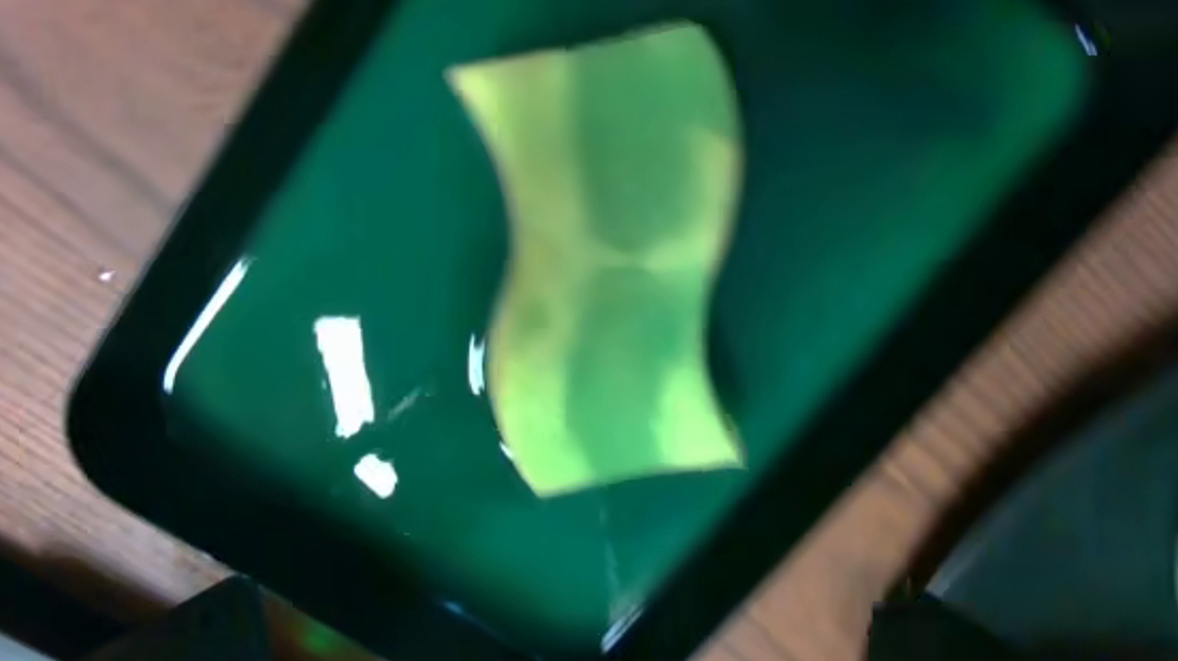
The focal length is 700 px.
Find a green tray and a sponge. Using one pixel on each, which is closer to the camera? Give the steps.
Green tray: at (886, 244), depth ≈ 21.6 cm
Sponge: at (609, 252), depth ≈ 19.0 cm
Comparison: 19.0 < 21.6
Closer: sponge
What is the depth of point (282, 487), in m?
0.23
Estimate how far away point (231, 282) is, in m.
0.21
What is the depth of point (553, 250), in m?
0.19
